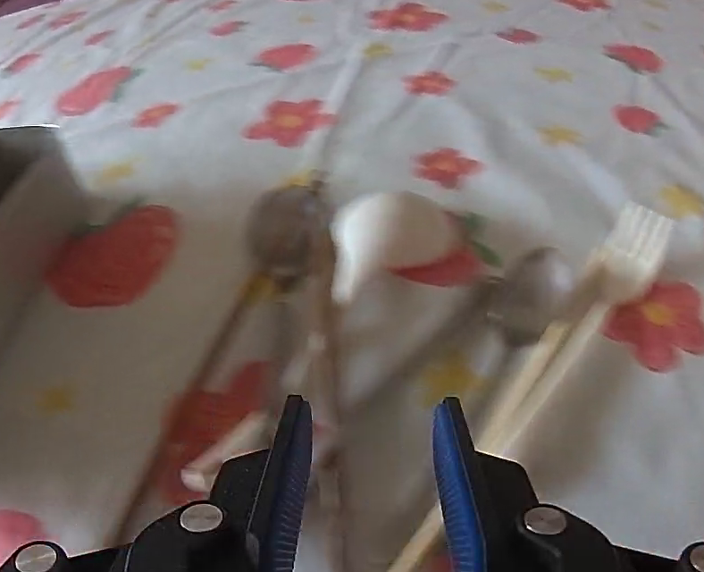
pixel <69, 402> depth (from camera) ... 0.218 m.
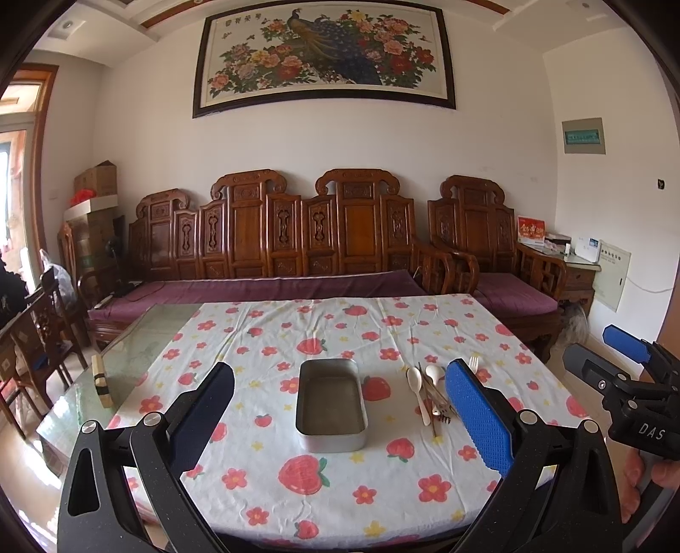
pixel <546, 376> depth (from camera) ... 0.494 m.
